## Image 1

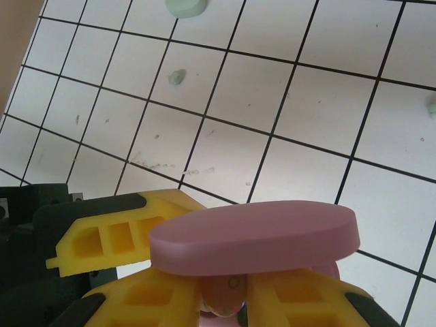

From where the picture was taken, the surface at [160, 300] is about 7 centimetres away.
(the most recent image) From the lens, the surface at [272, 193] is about 34 centimetres away.
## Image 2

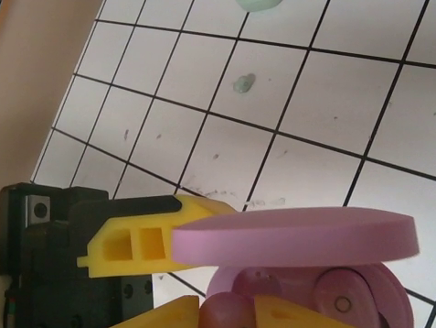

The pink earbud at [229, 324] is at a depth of 8 centimetres.
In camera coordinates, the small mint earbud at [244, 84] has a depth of 43 centimetres.
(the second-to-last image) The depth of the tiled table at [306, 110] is 34 centimetres.
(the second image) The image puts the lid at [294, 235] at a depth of 7 centimetres.
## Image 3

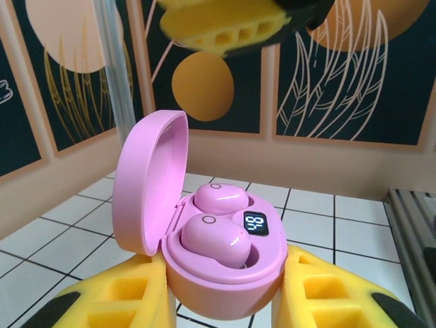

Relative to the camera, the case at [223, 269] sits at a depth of 7 centimetres.
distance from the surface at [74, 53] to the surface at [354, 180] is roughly 75 centimetres
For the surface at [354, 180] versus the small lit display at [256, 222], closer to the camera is the small lit display at [256, 222].
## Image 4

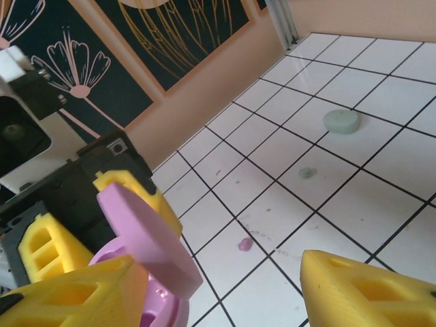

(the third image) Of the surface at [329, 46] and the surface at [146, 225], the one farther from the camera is the surface at [329, 46].
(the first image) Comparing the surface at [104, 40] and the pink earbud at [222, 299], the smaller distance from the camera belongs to the pink earbud at [222, 299].
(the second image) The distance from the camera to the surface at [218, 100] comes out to 46 centimetres.
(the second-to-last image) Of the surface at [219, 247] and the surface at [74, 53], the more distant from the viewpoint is the surface at [74, 53].
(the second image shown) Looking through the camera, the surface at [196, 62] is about 49 centimetres away.
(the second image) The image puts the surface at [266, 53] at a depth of 44 centimetres.
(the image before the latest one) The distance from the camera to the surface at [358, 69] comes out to 57 centimetres.
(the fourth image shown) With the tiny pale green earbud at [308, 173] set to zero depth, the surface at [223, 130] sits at 20 centimetres.
